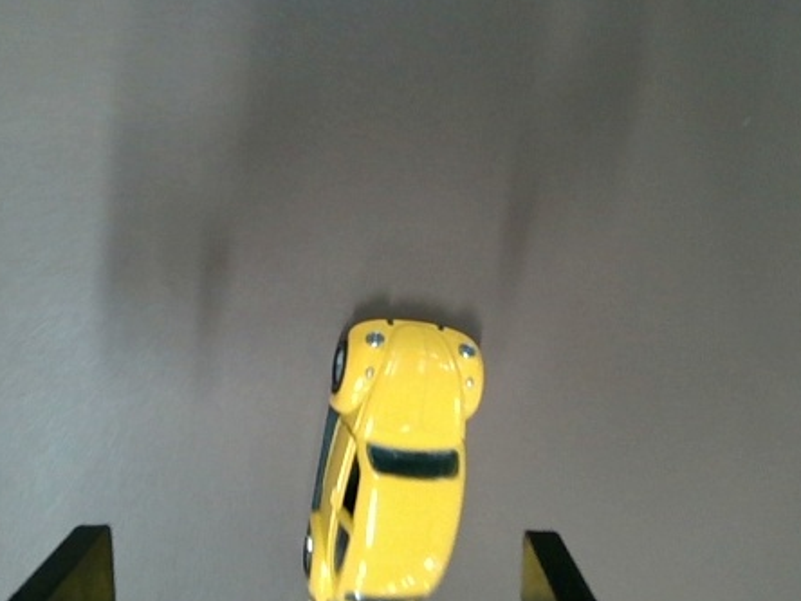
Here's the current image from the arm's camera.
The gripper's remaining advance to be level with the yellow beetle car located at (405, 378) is 2 inches.
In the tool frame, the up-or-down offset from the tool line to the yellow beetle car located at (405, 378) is 1 inch up.
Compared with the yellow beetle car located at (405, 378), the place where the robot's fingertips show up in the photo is lower.
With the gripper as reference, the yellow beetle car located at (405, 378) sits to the right.
